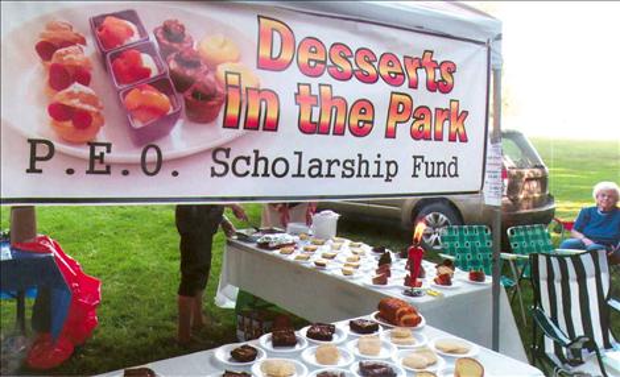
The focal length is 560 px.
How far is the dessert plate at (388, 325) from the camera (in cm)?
255.4
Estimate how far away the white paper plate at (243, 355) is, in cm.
210.2
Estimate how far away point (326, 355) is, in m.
2.121
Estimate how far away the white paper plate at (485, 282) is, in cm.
346.7
